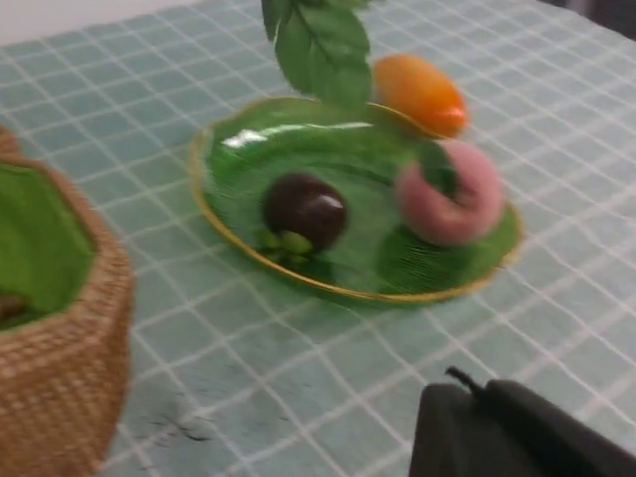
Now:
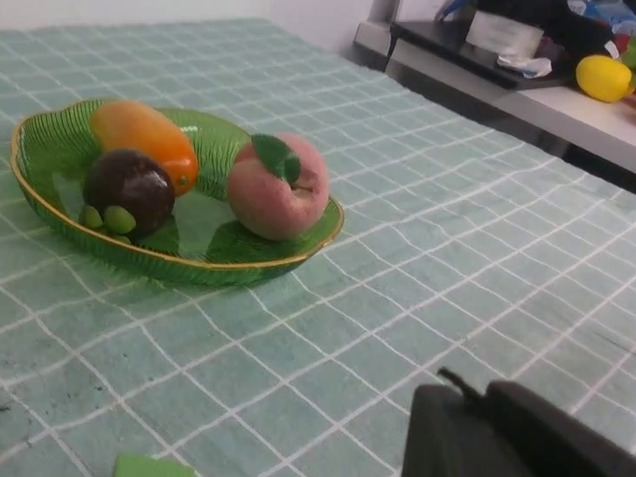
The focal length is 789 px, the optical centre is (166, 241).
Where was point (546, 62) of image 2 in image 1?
out of view
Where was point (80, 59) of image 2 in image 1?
[249, 35]
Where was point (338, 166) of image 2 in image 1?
[518, 144]
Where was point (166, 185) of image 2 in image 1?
[338, 205]
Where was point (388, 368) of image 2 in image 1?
[566, 397]
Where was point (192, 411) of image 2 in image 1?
[370, 444]
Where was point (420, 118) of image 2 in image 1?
[611, 68]
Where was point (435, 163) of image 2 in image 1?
[627, 130]
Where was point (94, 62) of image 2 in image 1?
[262, 37]
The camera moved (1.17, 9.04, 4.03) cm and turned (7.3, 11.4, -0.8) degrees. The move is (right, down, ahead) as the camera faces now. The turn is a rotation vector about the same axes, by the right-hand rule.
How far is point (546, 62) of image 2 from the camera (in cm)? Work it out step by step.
Match in image 1: out of view, so can't triangulate
Depth ≈ 132.7 cm
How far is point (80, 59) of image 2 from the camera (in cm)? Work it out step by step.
Match in image 1: (249, 35)
Lens distortion: small
With the camera's turn undone = (249, 35) rotated by (-7.3, -11.4, 0.8) degrees = (93, 140)
Shift in y = 140 - 59 = 81 px
Pixels from centre = 140 - 241 = -101 px
Depth = (focal length · move down - pixels from centre · move ahead) / shift = (789 · 9.04 - (-101) · 4.03) / 81 = (7132.56 - (-407.03)) / 81 = 7539.59 / 81 = 93.1 cm
